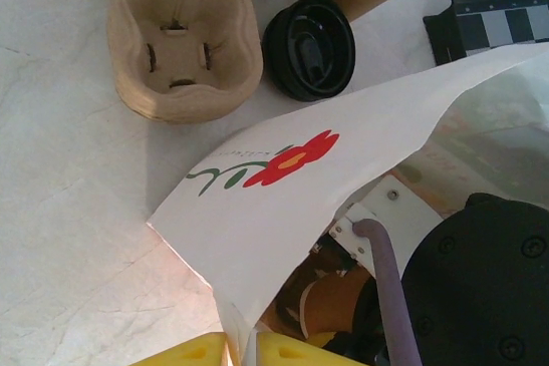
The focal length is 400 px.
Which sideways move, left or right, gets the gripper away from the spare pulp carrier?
right

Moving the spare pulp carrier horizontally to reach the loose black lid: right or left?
right

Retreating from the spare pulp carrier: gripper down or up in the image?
down

